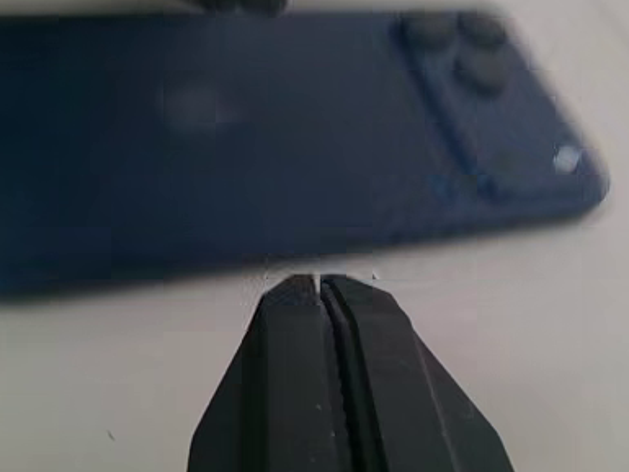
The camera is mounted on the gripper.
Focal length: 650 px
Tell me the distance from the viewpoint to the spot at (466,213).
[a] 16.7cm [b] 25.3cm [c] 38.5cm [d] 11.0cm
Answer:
a
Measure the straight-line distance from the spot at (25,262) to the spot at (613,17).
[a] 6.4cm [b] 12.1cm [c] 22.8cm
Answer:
c
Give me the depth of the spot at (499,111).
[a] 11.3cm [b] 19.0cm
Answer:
b
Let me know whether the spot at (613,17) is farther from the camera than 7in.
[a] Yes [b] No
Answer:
a
